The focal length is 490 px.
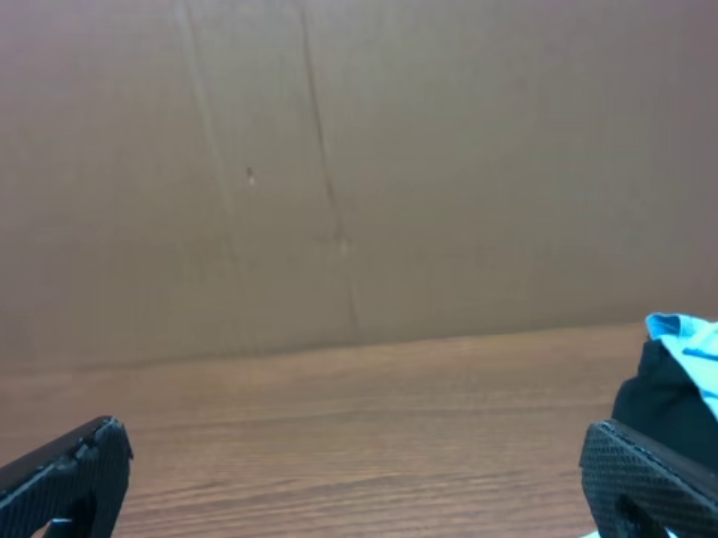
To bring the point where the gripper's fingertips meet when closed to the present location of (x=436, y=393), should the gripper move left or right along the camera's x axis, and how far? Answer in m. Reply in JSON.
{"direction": "right", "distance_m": 0.085}

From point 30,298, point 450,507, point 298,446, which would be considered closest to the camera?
point 450,507

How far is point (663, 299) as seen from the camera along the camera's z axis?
624 mm

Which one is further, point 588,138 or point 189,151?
point 189,151

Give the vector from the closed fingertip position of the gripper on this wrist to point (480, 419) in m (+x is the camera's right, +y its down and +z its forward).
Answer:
(0.121, 0.114, 0.384)

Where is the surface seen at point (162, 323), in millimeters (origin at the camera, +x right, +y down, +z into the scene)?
(-287, 80, 705)

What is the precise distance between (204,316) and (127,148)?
24.8 centimetres

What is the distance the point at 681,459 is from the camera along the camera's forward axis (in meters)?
0.074

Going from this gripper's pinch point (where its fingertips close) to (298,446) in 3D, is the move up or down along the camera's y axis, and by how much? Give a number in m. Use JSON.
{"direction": "down", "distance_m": 0.141}

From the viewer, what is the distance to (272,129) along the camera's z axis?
1.979ft

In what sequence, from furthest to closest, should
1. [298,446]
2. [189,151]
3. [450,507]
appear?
1. [189,151]
2. [298,446]
3. [450,507]

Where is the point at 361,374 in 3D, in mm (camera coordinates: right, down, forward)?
(3, 130, 600)

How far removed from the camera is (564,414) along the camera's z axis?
1.522 ft

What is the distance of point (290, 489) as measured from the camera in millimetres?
424

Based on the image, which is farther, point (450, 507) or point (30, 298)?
point (30, 298)

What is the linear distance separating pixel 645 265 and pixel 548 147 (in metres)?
0.199

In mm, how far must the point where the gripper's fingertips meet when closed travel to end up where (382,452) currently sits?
385

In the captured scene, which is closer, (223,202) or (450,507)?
(450,507)

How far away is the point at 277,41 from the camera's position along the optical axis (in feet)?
1.871

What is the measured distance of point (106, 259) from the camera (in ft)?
2.231

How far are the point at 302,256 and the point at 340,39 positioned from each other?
0.272 metres

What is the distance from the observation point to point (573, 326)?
64.6 cm

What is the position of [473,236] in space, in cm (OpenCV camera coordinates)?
(14.7, -4.1, 62.4)

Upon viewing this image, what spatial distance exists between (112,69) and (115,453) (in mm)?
635

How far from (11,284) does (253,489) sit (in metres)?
0.534

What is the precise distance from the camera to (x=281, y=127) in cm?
60.2

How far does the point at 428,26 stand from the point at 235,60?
9.12 inches
